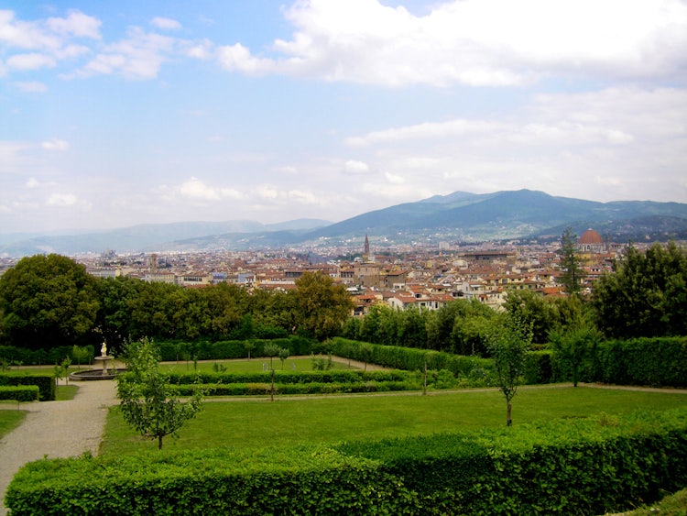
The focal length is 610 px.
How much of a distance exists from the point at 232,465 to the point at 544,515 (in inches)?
212

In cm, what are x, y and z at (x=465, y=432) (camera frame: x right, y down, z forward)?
(234, 333, 1171)

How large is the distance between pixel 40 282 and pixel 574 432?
42227 millimetres

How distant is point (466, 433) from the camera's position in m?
11.5

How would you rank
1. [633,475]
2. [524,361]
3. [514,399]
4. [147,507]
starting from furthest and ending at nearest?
[514,399] → [524,361] → [633,475] → [147,507]

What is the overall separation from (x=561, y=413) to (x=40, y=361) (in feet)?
126

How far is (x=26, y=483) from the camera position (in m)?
9.10

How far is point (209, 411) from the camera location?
22.5 metres

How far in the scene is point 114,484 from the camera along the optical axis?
9.20 metres

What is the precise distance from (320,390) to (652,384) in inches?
562

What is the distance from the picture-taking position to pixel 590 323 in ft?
103

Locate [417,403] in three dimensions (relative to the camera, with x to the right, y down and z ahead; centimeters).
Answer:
(277, 548, 2300)

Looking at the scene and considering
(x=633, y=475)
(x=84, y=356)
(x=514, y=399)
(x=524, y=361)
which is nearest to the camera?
(x=633, y=475)

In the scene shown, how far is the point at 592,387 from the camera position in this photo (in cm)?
2622

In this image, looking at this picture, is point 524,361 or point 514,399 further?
point 514,399

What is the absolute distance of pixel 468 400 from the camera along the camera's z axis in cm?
2341

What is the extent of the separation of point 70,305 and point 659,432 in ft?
139

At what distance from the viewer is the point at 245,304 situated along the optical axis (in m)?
53.2

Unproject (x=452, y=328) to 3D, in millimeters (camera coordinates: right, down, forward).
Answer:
(6978, 4496, 39000)

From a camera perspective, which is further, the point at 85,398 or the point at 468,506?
the point at 85,398

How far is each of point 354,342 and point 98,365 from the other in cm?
1892

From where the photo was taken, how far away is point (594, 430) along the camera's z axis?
453 inches

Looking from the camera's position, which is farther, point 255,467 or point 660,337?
point 660,337
